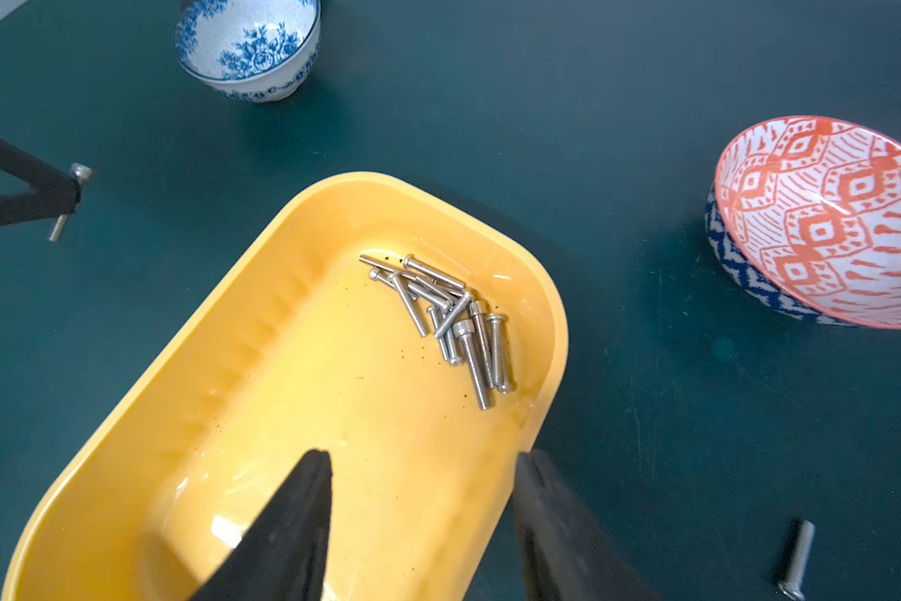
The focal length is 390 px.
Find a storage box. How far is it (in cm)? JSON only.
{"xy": [280, 383], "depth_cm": 24.6}
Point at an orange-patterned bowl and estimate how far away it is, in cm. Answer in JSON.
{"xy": [841, 219], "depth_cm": 24.1}
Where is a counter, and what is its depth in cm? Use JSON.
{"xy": [508, 93], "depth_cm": 33.9}
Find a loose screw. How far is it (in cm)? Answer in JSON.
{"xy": [798, 558], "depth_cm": 18.9}
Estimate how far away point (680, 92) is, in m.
0.326
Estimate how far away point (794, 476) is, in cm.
20.5
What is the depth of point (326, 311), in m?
0.263
